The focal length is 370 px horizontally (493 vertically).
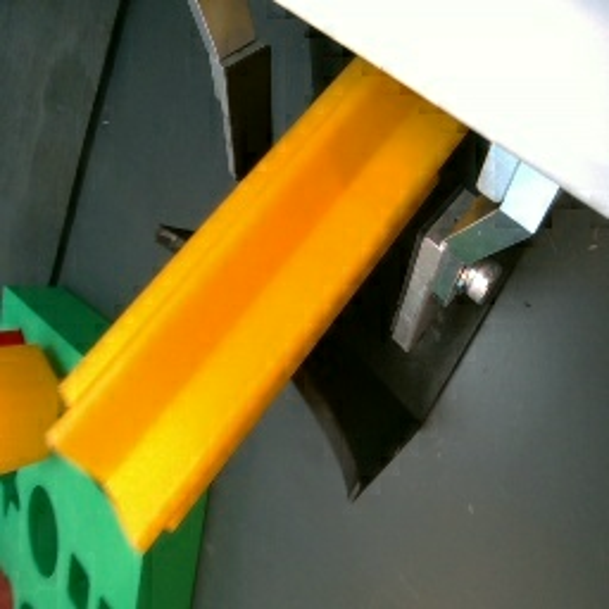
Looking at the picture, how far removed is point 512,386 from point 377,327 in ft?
0.20

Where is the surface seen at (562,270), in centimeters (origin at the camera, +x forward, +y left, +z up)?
(14.7, -10.6, 1.1)

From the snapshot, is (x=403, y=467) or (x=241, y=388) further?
(x=403, y=467)

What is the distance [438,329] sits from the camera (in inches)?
6.57

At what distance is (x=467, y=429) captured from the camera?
0.547ft

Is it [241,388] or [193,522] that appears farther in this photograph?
[193,522]

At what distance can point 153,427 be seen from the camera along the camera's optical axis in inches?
4.29

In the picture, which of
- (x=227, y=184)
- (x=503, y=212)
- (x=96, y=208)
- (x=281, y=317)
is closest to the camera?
(x=503, y=212)

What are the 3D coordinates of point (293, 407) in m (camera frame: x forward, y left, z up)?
(0.219, 0.002, -0.044)

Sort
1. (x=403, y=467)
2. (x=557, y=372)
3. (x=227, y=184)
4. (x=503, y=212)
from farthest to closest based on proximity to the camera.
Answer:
(x=227, y=184), (x=403, y=467), (x=557, y=372), (x=503, y=212)

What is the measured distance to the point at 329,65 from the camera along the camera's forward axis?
0.595 ft

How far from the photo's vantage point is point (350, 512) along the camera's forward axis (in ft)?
0.65

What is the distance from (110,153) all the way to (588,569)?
0.37 m

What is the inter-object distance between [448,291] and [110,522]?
0.761 feet

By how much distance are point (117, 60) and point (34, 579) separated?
326 millimetres

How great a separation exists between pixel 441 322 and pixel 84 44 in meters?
0.32

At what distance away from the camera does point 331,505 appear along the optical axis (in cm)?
20.5

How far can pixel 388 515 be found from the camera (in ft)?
0.61

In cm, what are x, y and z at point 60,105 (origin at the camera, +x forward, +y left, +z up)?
(31.7, 20.3, 13.0)

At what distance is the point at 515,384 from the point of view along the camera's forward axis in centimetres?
15.6

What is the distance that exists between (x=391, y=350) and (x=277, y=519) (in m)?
0.11

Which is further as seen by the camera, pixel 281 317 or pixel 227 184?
pixel 227 184

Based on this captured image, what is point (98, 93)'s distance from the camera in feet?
1.08
